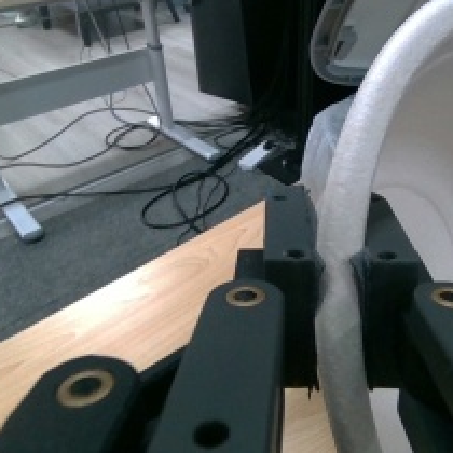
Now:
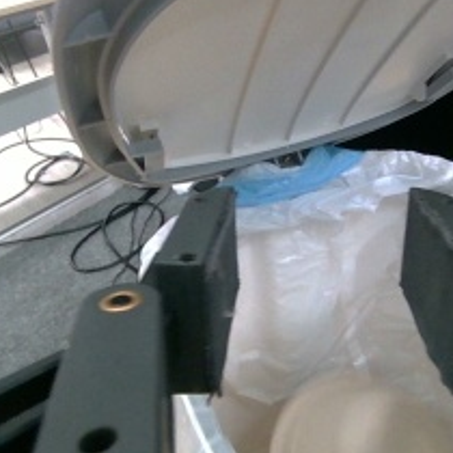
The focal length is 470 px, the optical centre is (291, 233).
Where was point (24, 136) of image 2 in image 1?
[110, 103]
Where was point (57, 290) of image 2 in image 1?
[128, 239]
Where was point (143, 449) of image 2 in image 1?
on the gripper
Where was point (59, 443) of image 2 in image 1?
on the gripper
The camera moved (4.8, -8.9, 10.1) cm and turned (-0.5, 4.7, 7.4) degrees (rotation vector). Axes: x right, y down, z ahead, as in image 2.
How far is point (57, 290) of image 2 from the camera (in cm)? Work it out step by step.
Same point in image 1: (128, 239)
Lens distortion: small
With the camera's turn undone = (128, 239) rotated by (0.5, -4.7, -7.4) degrees = (86, 259)
Shift in y = 259 - 290 = -31 px
Pixels from centre = 259 - 233 = 26 px
Depth = (focal length × move down - pixels from centre × move ahead) / shift = (470 × (-8.9) - 26 × 10.1) / (-31) = (-4183 - 262.6) / (-31) = -4445.6 / (-31) = 143.4 cm
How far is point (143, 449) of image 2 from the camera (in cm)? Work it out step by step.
Same point in image 1: it moves with the camera, so can't triangulate
Depth by eye ≈ 5.0 cm
